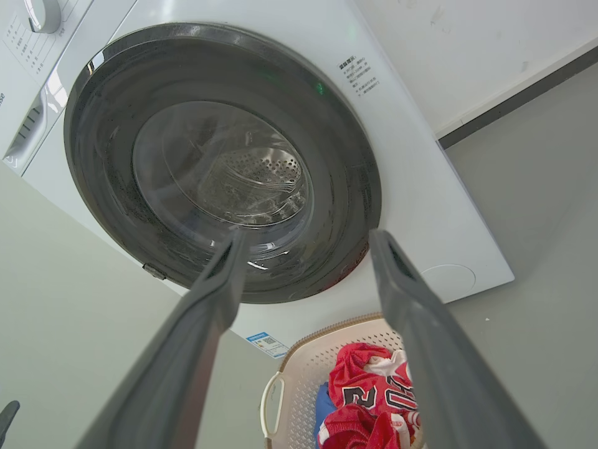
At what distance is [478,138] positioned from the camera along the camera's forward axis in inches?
36.86

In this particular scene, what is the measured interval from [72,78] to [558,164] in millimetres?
954

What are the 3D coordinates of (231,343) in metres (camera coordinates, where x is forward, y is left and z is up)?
(1.114, 0.247, -0.429)

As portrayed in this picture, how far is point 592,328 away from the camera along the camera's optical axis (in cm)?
44.8

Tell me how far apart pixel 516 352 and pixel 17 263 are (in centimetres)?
142.1

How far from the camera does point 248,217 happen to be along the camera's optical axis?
590 millimetres

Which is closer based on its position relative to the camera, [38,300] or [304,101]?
[304,101]

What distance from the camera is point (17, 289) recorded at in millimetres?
1014

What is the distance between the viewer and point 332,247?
49.8 cm

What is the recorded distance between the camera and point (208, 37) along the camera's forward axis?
32.3cm

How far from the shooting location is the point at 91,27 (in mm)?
379

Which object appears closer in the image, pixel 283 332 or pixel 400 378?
pixel 400 378

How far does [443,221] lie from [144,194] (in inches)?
20.04

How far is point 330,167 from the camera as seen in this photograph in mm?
417

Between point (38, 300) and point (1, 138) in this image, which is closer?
point (1, 138)

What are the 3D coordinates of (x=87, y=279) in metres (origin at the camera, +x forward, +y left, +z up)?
(1.175, 0.814, -0.212)

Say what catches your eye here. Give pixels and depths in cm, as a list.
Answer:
- door (100,156): 46.7 cm

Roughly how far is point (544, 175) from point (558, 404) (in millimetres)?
501
